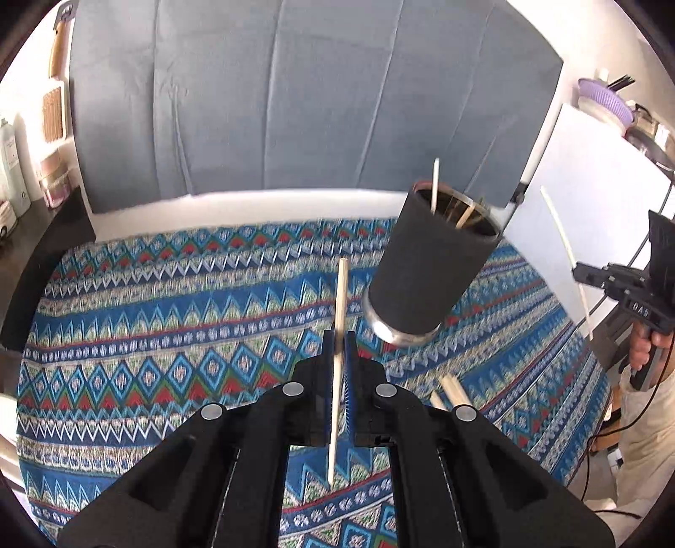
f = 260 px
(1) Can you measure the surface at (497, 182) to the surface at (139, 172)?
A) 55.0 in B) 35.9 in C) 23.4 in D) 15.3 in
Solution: B
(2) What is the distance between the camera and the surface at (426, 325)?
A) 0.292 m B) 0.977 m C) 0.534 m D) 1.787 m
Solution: A
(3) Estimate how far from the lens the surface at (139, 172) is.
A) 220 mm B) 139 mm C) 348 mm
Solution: C
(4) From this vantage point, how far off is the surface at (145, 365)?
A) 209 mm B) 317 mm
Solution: A
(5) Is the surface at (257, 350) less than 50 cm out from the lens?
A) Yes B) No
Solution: A
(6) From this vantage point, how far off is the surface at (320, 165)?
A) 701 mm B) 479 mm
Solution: B
